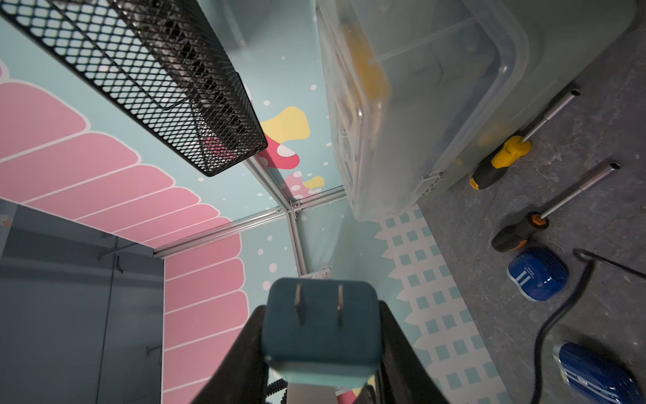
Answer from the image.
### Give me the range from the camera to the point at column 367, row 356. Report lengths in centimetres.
6.7 centimetres

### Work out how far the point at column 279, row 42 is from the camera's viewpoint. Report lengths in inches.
14.0 inches

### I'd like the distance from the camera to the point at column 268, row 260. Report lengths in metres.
0.807 metres

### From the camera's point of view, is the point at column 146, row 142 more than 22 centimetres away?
yes

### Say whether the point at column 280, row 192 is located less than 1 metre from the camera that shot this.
yes

